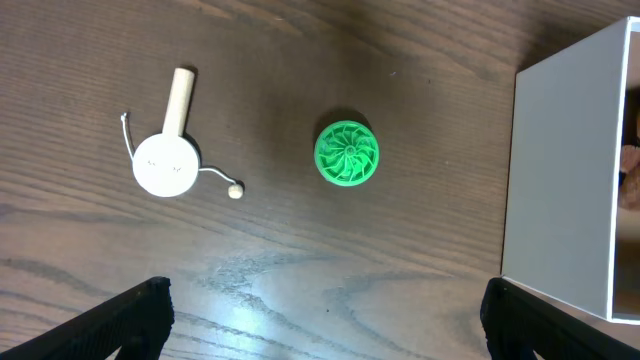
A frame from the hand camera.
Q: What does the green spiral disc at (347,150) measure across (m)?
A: The true width of the green spiral disc at (347,150) is 0.051 m.
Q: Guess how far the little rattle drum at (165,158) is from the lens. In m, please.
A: The little rattle drum at (165,158) lies at roughly 0.257 m from the camera.
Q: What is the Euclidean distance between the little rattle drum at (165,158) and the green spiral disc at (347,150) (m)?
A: The estimated distance from the green spiral disc at (347,150) to the little rattle drum at (165,158) is 0.144 m.
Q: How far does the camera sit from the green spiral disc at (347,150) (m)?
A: The green spiral disc at (347,150) is at a depth of 0.252 m.
